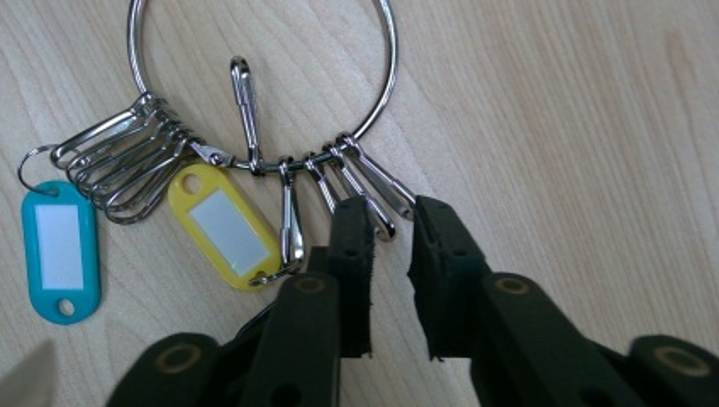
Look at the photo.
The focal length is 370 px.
- How much distance lies between the yellow tag at (228, 229) and the blue tag at (58, 214), point to point?
1) 0.024 m
2) 0.053 m
3) 0.115 m
4) 0.011 m
- 2)
- Please tell me how long the blue tag at (58, 214) is.
1) 0.216 m
2) 0.046 m
3) 0.466 m
4) 0.100 m
- 2)
- Would the blue tag at (58, 214) go between two walls 0.01 m apart?
1) No
2) Yes
- 1)
- How wide do my fingers need to spread to hold the yellow tag at (228, 229)?
- 0.021 m.
